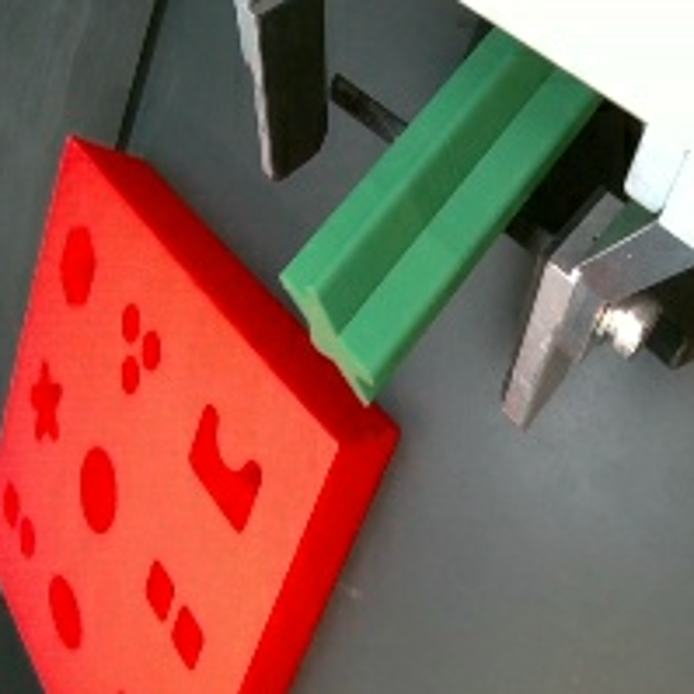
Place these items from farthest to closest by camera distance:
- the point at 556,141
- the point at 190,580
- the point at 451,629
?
the point at 190,580 > the point at 451,629 > the point at 556,141

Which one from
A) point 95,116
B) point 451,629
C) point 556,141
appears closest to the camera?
point 556,141

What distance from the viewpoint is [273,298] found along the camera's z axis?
29.3 centimetres

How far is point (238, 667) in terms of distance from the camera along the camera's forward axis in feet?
0.782

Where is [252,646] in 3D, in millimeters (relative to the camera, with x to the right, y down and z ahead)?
(-41, 97, 234)

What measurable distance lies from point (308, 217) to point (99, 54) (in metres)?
0.173

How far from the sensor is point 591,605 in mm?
201

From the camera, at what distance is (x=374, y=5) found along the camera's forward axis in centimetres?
25.9

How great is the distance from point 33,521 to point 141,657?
11.8 cm

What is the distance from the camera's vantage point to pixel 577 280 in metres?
0.102

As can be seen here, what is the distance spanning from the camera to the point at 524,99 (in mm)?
154

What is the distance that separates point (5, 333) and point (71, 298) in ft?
0.362

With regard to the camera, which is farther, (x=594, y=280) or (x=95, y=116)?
(x=95, y=116)

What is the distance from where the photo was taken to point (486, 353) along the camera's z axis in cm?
22.6

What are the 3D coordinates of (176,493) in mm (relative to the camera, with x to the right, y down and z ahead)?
(-82, 53, 263)

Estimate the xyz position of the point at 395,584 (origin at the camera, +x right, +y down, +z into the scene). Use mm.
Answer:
(23, 82, 250)

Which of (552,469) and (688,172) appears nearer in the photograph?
(688,172)

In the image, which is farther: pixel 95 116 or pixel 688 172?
pixel 95 116

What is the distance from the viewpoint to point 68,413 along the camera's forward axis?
319mm

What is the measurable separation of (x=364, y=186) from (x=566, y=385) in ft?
0.368

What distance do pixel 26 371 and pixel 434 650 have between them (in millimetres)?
280

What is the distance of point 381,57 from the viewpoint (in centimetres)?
25.6

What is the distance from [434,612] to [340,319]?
0.147 metres
